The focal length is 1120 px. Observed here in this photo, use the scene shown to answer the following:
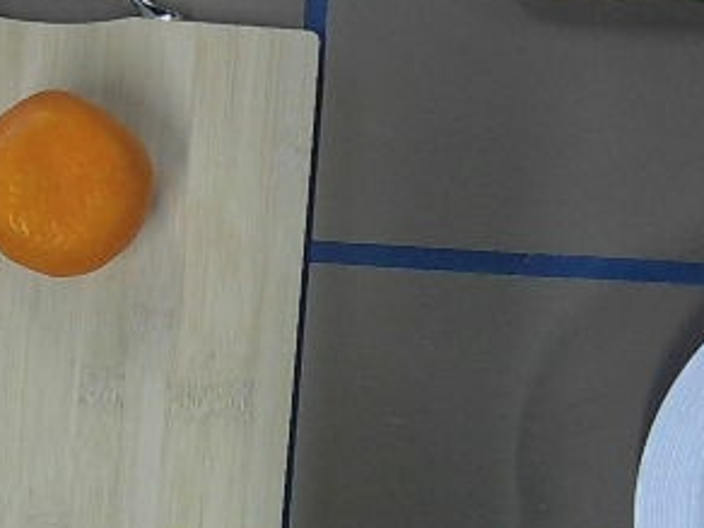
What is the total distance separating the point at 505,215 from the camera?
508 millimetres

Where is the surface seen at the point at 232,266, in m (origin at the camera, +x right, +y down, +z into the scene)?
(-0.053, 0.001, 0.491)

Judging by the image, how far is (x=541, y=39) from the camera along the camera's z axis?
0.505 metres

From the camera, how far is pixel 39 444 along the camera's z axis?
1.595 feet

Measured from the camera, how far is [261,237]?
1.613ft

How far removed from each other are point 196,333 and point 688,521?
22.9 centimetres

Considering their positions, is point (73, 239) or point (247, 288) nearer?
point (73, 239)

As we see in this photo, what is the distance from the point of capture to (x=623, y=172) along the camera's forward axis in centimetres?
51.2

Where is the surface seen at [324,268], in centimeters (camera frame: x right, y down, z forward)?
(-1.3, 0.2, 50.2)

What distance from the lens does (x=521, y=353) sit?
0.513 metres

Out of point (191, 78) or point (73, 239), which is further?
point (191, 78)

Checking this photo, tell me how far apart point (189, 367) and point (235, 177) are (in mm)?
87

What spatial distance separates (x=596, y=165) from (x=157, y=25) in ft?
0.668

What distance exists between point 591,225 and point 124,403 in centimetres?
22.3

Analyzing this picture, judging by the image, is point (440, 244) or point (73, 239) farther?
point (440, 244)

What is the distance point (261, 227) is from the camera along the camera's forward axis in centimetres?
49.1

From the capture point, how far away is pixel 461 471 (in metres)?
0.514

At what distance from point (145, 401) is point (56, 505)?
0.062 m

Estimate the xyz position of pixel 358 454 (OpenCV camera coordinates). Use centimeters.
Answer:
(0.2, 8.7, 50.9)

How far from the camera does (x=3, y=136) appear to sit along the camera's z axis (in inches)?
16.48

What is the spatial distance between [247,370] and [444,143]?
0.134 m
